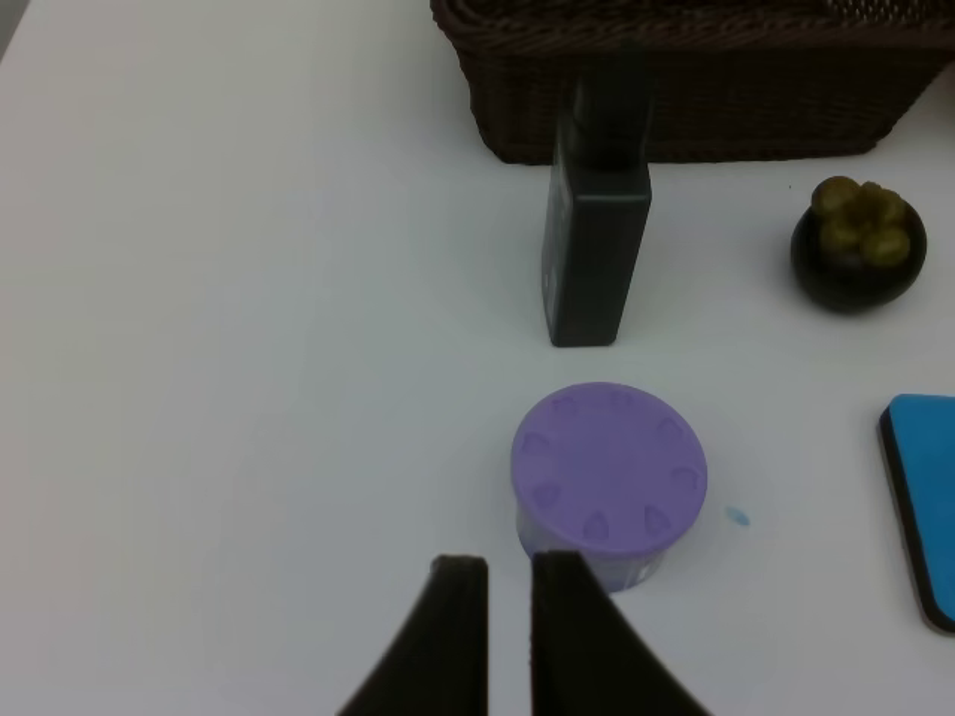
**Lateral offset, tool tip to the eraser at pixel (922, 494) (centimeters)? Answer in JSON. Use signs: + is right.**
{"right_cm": 18.5}

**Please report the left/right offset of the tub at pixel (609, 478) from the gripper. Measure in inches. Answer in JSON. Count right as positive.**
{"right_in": 1.8}

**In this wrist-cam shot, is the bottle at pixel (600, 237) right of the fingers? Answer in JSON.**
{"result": true}

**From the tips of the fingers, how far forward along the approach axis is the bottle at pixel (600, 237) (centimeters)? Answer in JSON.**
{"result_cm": 27.1}

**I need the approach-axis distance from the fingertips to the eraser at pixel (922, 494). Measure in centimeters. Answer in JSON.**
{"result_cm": 23.5}

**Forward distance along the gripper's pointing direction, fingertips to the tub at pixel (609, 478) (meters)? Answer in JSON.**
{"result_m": 0.200}

